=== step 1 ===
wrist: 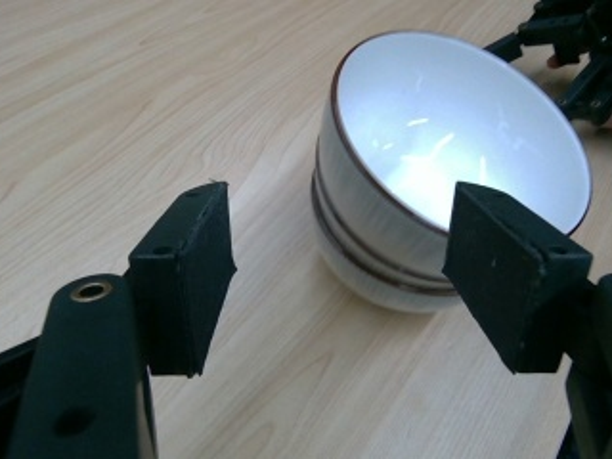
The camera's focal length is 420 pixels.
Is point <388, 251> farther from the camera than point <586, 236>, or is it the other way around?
point <586, 236>
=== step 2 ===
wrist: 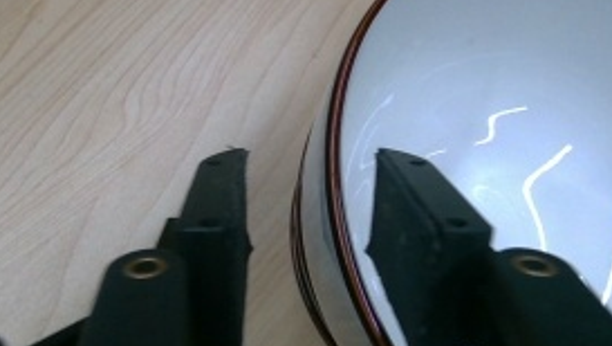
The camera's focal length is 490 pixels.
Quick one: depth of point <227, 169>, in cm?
~10.2cm
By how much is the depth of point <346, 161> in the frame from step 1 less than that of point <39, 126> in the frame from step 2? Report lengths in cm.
4.2cm
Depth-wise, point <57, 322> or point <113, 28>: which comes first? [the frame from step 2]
point <57, 322>
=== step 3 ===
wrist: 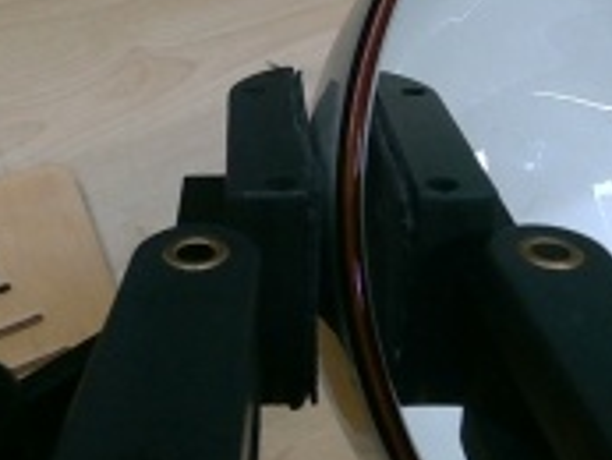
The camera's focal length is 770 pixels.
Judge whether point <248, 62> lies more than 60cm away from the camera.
no
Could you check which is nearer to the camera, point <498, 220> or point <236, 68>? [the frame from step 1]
point <498, 220>
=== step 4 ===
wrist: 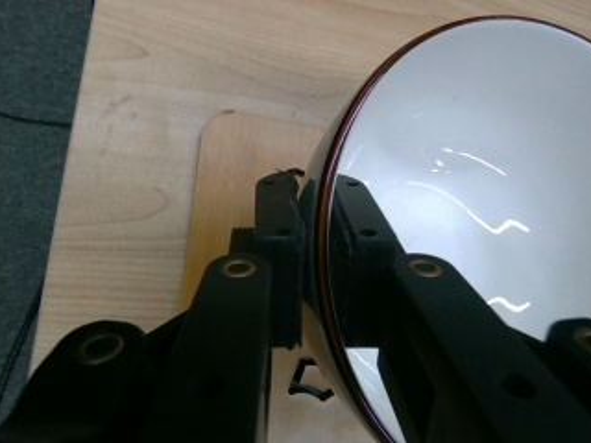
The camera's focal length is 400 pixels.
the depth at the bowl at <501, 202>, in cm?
~17.1cm
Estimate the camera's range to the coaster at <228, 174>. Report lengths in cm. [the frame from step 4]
~17.4cm
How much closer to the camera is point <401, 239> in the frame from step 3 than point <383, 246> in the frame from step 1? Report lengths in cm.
9.3cm
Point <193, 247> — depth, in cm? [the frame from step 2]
~7.9cm
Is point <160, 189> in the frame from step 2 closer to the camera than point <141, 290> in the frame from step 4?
no
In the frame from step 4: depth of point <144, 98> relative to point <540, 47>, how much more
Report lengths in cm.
~3.9cm
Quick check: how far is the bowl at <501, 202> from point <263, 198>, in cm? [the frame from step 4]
~11.8cm
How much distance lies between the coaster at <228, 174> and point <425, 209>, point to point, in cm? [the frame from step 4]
~8.4cm
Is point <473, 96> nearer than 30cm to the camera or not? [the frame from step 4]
yes
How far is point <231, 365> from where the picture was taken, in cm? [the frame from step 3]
~6.4cm
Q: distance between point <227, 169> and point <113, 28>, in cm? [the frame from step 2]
~17.2cm
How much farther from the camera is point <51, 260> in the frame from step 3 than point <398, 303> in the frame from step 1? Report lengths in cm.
8.0cm
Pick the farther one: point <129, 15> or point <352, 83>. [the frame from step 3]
point <129, 15>
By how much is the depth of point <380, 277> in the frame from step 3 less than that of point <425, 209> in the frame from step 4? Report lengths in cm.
7.2cm
